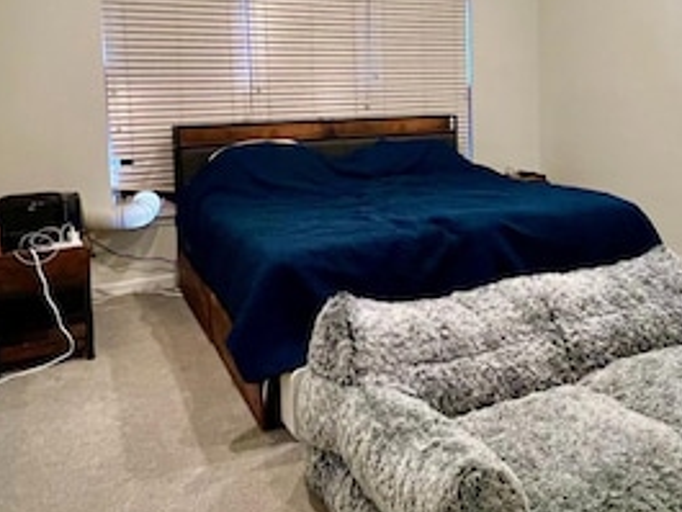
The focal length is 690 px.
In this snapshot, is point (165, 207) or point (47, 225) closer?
point (47, 225)

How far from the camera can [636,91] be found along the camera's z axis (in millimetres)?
4241

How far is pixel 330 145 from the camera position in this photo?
4.72 meters

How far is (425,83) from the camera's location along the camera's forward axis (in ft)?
16.3

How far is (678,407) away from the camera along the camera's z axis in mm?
2050

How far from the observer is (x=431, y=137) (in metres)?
4.95

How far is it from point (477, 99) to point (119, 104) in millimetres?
2432

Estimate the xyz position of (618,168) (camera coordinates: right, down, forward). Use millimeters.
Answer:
(1970, -609, 4565)

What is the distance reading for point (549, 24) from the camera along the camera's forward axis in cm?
501

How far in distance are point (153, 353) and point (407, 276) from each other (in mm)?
1439

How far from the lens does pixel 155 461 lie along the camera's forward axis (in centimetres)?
265

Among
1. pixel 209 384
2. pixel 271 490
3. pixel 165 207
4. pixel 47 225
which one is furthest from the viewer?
pixel 165 207

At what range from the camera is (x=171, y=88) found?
4.50 meters

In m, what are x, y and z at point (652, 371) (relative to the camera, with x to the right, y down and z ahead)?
(1.07, 0.39, 2.28)

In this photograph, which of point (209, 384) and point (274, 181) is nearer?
point (209, 384)

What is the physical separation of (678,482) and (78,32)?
390cm

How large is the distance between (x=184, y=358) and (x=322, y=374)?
1414 millimetres

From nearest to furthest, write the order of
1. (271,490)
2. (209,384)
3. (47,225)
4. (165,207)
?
(271,490) → (209,384) → (47,225) → (165,207)

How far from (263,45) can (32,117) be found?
1348 mm

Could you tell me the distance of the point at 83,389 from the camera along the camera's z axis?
3280 mm

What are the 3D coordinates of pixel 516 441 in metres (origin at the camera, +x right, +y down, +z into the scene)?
(0.52, 0.51, 2.03)

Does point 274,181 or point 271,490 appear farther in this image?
point 274,181

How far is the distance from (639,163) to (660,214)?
38 centimetres
